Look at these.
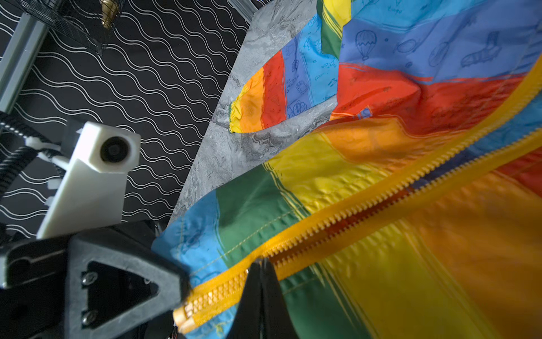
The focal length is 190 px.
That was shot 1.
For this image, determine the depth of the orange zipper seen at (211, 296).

About 4.1 in

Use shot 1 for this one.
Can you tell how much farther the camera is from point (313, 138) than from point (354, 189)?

About 2.4 in

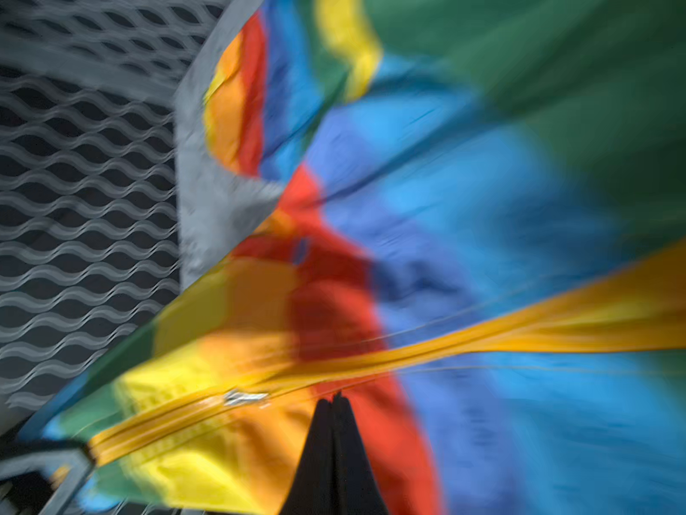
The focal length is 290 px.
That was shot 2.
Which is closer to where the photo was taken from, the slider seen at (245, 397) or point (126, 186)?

The slider seen at (245, 397)

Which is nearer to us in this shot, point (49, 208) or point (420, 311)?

Point (420, 311)

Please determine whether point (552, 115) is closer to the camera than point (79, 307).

Yes

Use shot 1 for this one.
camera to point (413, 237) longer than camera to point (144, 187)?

No

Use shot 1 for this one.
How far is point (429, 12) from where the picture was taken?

About 7.6 in

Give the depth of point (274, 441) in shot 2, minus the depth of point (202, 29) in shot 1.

-15.6 in

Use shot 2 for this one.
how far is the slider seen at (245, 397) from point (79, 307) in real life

About 22.8 in

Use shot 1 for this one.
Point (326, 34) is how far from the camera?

About 10.8 in

